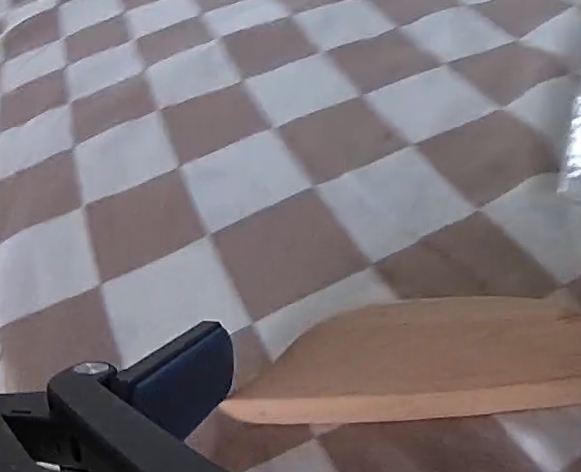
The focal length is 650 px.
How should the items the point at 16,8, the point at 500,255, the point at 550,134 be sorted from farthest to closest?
the point at 16,8 → the point at 550,134 → the point at 500,255

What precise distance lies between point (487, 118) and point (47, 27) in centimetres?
25.9

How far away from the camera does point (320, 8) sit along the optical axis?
11.76 inches

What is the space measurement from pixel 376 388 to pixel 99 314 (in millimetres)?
89

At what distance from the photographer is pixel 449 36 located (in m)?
0.26

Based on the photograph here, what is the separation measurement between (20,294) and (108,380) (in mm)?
105

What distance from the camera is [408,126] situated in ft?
0.72

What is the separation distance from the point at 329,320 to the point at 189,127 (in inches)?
4.44

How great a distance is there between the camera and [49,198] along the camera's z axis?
228mm

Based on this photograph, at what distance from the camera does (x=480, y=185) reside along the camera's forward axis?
19.3 cm

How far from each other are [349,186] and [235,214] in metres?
0.04

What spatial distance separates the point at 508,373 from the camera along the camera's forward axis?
0.13m

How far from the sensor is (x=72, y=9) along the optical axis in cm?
35.6

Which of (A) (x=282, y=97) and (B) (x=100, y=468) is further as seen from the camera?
(A) (x=282, y=97)

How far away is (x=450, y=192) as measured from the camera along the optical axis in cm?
19.3

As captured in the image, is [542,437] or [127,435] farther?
[542,437]

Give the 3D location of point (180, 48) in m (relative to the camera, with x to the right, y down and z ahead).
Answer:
(-0.054, -0.085, 0.292)

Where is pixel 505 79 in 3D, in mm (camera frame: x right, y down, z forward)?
(81, -59, 232)

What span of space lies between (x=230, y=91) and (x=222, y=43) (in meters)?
0.04

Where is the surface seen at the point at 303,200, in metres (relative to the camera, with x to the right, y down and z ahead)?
(0.004, -0.011, 0.202)

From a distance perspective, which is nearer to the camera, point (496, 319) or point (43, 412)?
point (43, 412)

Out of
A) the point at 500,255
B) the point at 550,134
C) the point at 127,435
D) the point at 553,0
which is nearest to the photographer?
the point at 127,435

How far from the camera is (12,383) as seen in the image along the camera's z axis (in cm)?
17.1
